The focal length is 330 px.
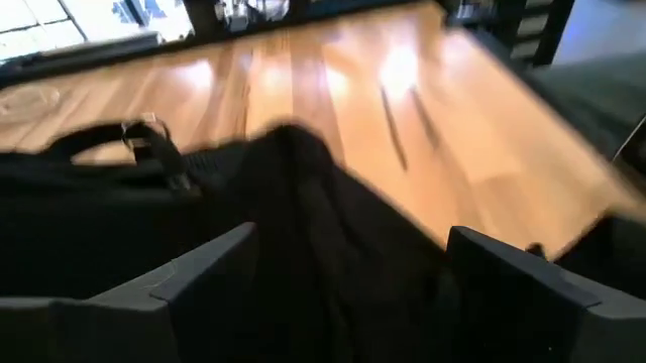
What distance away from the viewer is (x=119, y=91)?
0.493 metres

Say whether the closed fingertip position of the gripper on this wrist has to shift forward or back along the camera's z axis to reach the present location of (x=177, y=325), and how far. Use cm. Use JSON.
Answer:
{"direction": "back", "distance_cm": 5.1}

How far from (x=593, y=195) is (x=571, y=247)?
5.3cm

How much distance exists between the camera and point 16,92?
54.1 centimetres

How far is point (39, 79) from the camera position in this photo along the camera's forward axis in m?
0.569

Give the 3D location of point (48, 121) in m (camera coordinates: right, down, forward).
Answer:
(-0.388, -0.088, 0.452)

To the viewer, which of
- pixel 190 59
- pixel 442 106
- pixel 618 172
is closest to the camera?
pixel 618 172

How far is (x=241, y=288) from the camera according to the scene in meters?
0.089

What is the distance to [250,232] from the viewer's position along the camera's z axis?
98 mm

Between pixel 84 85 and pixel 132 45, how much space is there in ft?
0.353

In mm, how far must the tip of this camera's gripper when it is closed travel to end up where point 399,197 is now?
154

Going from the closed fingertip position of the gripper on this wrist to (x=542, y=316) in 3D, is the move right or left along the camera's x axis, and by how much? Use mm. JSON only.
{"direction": "right", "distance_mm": 34}

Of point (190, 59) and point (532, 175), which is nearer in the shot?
point (532, 175)

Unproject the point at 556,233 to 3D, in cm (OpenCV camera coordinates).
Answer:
(15.1, 3.2, 21.2)

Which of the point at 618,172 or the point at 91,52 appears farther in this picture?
the point at 91,52

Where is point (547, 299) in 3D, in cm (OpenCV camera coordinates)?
(4.4, 2.3, 6.4)

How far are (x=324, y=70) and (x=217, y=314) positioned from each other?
41.2cm

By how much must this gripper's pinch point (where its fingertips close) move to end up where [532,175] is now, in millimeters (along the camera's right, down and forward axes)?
(149, -26, 140)

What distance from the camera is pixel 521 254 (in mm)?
80

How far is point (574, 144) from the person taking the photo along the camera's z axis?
26.4 centimetres

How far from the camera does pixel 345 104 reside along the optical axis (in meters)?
0.370

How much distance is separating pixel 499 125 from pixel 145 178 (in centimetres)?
32.0

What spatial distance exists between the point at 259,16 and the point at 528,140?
0.485m

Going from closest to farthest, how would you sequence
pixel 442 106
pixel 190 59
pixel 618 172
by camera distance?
1. pixel 618 172
2. pixel 442 106
3. pixel 190 59

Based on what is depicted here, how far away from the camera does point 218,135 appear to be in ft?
1.191

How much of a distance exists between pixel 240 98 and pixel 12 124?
0.337m

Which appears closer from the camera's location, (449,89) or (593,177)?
(593,177)
